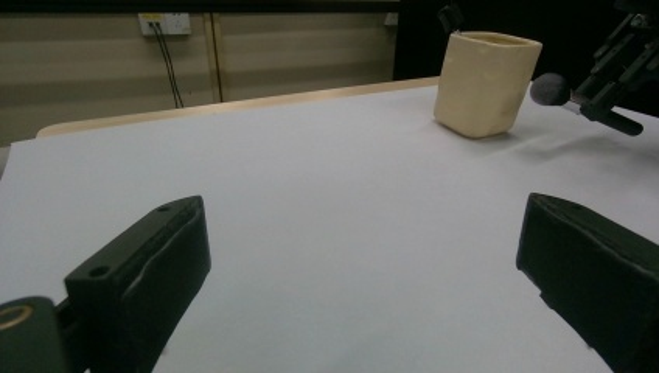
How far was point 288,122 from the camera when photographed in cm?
42.1

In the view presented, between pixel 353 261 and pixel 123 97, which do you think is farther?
pixel 123 97

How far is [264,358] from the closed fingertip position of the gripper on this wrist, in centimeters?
10.7

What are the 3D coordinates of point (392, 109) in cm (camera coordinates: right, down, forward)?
(8.9, -11.0, 47.9)

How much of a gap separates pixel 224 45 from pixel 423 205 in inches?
53.86

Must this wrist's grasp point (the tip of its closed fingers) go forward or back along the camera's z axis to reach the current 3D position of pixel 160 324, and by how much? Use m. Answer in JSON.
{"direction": "back", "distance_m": 0.045}

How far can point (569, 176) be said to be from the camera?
0.347 meters

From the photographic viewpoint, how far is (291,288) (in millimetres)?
209

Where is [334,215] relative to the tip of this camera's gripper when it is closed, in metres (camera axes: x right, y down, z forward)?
(-0.006, 0.015, 0.158)

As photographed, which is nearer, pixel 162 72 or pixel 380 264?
pixel 380 264

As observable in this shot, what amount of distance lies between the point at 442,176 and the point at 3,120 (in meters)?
1.491

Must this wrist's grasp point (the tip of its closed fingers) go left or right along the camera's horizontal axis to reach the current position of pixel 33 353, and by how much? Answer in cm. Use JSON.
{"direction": "left", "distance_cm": 5.1}

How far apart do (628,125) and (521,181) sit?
177 millimetres

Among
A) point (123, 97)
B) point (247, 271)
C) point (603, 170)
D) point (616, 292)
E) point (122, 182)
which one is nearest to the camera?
point (616, 292)

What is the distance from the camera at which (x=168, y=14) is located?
1.226m

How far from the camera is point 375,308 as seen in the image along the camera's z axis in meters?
0.200

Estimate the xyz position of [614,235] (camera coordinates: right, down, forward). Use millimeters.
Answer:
(59, 10, 70)

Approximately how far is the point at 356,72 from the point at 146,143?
5.099 ft

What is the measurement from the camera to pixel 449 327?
19.1 centimetres

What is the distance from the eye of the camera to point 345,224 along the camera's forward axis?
0.861 feet

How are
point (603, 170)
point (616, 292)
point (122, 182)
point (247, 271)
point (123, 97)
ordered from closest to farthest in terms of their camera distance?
1. point (616, 292)
2. point (247, 271)
3. point (122, 182)
4. point (603, 170)
5. point (123, 97)

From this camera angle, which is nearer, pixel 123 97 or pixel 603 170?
pixel 603 170

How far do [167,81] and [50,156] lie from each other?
1.157 meters

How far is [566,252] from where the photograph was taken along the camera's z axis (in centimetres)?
7.7

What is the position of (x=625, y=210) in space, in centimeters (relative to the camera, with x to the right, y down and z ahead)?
(26.4, 2.1, 29.8)

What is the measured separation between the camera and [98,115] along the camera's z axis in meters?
1.283

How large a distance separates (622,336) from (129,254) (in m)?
0.095
